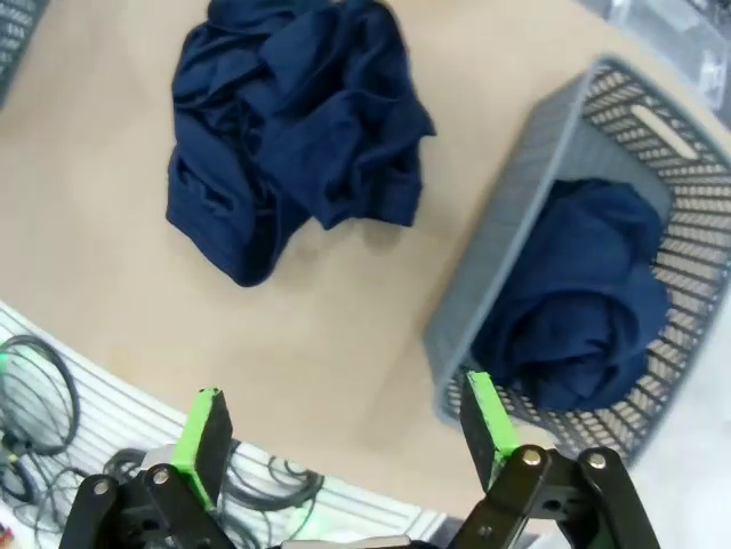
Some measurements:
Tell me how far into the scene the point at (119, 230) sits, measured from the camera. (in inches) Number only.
14.8
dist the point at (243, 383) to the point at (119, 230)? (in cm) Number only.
20.6
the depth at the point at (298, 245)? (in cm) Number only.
38.2
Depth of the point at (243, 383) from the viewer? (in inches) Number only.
16.1
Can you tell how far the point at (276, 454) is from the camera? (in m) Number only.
0.429
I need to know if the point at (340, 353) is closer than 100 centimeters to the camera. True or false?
True.
